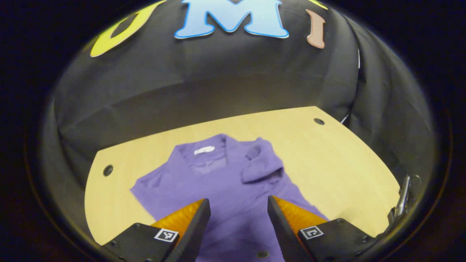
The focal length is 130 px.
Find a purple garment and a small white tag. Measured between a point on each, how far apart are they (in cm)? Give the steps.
Purple garment: pixel (233, 174), depth ≈ 27.8 cm
Small white tag: pixel (205, 149), depth ≈ 37.4 cm
Offset in the image plane ≈ 10.0 cm
Depth offset = 37.4 - 27.8 = 9.6 cm
Distance = sqrt(offset in the image plane^2 + depth offset^2) = sqrt(10.0^2 + 9.6^2) = 13.9 cm
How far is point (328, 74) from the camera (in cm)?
47.6
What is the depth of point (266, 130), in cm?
46.1
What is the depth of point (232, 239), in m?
0.174
